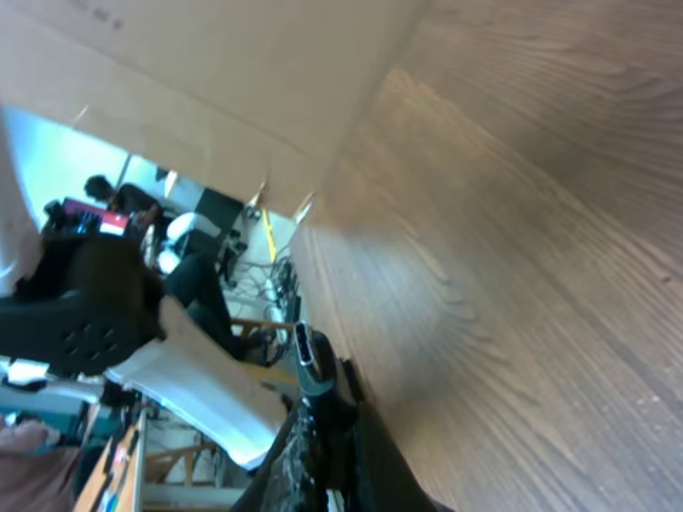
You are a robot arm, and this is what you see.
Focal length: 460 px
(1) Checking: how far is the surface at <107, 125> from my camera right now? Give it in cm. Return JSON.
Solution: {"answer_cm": 80.0}
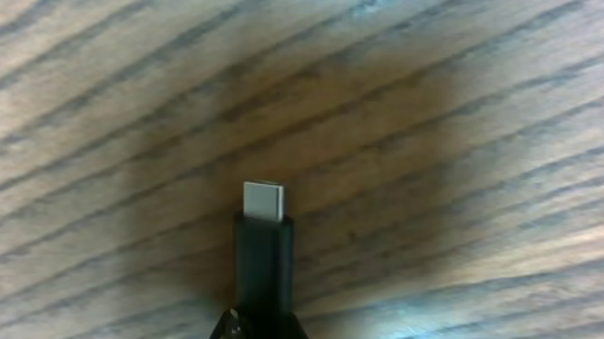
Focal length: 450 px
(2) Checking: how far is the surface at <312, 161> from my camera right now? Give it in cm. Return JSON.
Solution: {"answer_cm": 8.9}
